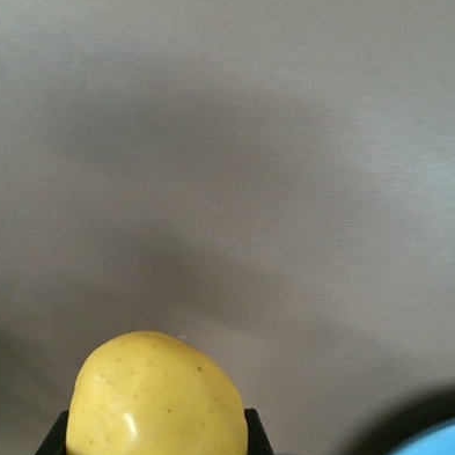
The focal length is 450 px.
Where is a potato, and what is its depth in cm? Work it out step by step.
Position in the image: (156, 438)
Edges: (66, 437), (247, 437)
Span in the image = 247 - 66 = 181 px
True span: about 5.5 cm
Distance = focal length * true span / span in the image = 450 * 5.5 / 181 = 13.7 cm
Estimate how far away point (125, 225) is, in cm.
24.9
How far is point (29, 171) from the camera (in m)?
0.255
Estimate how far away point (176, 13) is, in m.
0.216
